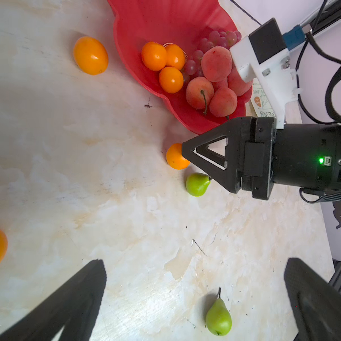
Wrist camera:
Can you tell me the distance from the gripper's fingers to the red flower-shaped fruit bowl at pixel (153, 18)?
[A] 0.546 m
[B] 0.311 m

B

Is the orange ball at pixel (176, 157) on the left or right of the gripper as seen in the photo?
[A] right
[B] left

B

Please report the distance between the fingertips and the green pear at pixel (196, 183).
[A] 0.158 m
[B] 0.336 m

A

